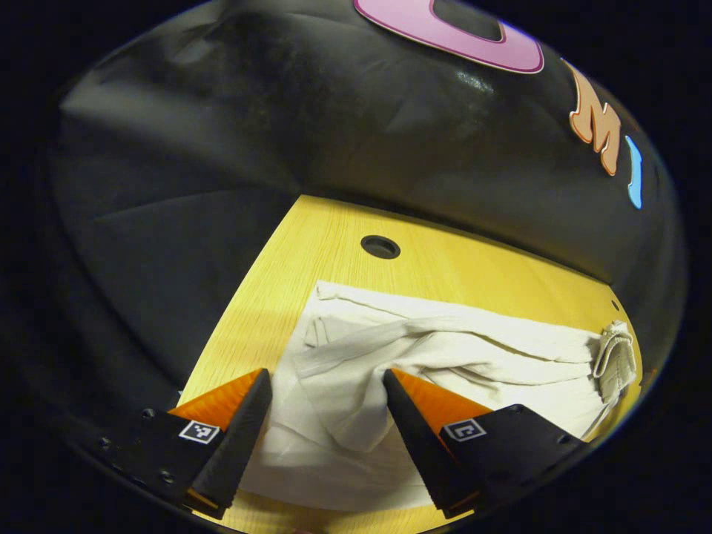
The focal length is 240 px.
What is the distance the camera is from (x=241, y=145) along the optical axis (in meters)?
0.258

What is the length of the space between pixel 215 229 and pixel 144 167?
0.171m

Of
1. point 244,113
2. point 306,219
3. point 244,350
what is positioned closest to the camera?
point 244,350

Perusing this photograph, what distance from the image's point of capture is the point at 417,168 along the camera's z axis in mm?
324

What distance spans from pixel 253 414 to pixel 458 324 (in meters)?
0.174

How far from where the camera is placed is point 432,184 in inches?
13.60

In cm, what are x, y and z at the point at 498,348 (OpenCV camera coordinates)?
(13.6, 8.5, 18.1)

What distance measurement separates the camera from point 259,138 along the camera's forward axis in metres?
0.260

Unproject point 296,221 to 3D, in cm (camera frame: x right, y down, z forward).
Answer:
(-8.6, -7.6, 33.3)

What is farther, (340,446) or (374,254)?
(374,254)

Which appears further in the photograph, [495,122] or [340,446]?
[495,122]

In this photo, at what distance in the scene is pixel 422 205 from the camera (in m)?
0.381

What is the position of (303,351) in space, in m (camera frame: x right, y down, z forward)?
(-0.038, 0.072, 0.166)

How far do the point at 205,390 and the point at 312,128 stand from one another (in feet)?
1.154

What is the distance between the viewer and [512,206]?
361mm

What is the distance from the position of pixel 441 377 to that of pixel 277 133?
36.4 centimetres

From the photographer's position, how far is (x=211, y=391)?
9.3cm

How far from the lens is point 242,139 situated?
251 millimetres

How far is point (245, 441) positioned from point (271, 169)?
35.6 centimetres

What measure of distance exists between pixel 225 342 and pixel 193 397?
6.0 cm

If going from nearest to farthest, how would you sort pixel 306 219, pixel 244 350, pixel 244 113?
pixel 244 350 < pixel 244 113 < pixel 306 219

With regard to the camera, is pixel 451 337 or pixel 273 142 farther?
pixel 273 142

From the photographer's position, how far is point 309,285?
23.7 centimetres
